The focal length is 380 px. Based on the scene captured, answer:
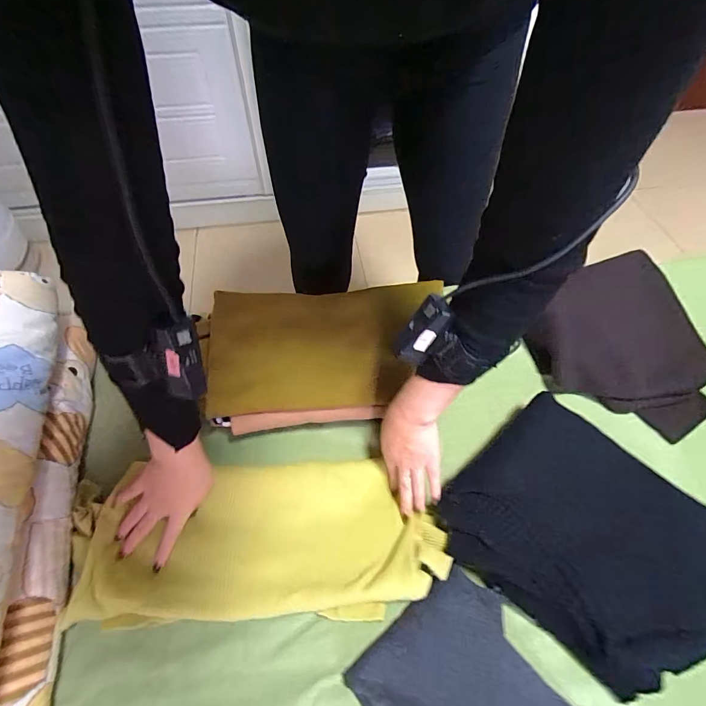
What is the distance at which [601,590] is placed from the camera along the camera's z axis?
397mm

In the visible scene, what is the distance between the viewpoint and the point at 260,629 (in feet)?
1.429

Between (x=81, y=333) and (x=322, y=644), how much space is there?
55.4 centimetres

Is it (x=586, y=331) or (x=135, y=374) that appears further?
(x=586, y=331)

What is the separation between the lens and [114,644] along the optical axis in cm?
41.6

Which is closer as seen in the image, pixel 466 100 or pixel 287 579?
pixel 287 579

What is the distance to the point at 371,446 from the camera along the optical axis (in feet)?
1.857

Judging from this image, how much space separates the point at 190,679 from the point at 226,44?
1384 mm

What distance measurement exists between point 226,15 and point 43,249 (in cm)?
109.6

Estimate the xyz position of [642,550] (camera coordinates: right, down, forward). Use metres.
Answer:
(0.317, 0.217, 0.422)

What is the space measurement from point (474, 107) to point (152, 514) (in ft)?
2.355

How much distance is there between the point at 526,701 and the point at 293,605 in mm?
256

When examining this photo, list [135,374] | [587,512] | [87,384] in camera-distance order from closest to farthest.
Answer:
1. [135,374]
2. [587,512]
3. [87,384]

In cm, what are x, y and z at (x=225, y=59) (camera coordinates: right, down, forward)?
(-36.4, -83.4, 107.7)

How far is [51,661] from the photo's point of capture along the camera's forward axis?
383 millimetres

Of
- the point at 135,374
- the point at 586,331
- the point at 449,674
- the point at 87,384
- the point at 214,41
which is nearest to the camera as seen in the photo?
the point at 135,374

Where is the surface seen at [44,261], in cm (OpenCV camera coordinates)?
(-116.9, -34.7, 140.9)

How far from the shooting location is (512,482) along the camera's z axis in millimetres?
483

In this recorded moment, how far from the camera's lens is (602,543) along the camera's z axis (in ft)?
1.409

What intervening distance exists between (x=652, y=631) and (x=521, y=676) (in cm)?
13.7

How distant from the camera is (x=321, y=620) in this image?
1.444ft

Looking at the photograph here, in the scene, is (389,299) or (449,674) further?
(389,299)

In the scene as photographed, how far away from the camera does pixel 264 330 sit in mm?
520
